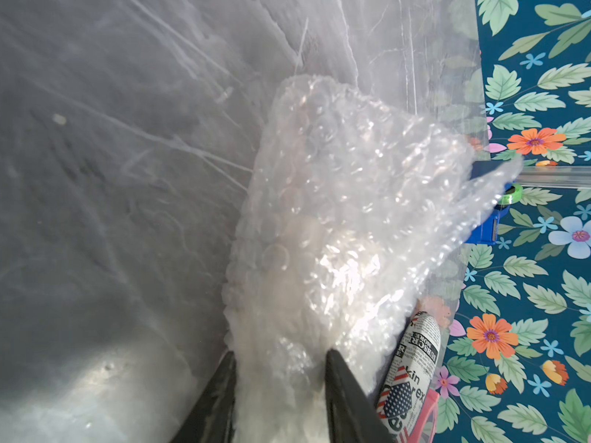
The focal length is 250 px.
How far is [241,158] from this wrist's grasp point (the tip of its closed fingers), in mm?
87

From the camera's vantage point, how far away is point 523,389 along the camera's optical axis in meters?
0.509

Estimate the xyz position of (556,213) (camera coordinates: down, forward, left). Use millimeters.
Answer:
(-16, 568, -574)

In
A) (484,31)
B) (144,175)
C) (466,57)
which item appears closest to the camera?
(144,175)

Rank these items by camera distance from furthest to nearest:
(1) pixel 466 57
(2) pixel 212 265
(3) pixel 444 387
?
(3) pixel 444 387, (1) pixel 466 57, (2) pixel 212 265

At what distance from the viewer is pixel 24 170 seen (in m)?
0.070

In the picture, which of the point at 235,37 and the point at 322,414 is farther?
the point at 235,37

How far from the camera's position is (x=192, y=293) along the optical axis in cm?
11.2

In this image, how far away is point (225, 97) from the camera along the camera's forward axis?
4.34 inches

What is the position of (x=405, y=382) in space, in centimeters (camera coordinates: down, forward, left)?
(17.2, 28.6, -12.4)

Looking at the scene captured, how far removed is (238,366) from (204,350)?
0.042 metres

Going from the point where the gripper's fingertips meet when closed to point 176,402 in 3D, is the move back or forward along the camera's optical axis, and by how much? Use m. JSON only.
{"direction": "forward", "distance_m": 0.019}

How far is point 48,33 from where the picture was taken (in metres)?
0.070

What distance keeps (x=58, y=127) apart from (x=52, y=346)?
6.7 centimetres

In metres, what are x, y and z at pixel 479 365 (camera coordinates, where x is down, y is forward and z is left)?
(0.299, 0.561, -0.406)

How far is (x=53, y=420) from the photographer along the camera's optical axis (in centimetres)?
8.2

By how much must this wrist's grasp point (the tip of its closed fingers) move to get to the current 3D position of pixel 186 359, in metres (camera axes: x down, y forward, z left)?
(0.010, 0.019, 0.048)

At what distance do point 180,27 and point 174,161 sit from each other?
47 mm

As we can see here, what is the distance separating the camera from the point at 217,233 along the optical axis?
0.117 metres

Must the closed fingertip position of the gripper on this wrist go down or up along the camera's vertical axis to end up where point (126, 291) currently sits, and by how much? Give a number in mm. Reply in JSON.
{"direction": "up", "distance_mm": 26}

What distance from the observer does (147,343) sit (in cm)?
10.1

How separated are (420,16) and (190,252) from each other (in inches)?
10.84

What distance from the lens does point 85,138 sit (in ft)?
0.258

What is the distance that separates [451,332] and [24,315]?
0.740m

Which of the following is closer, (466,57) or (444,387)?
(466,57)

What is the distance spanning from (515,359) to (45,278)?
747 millimetres
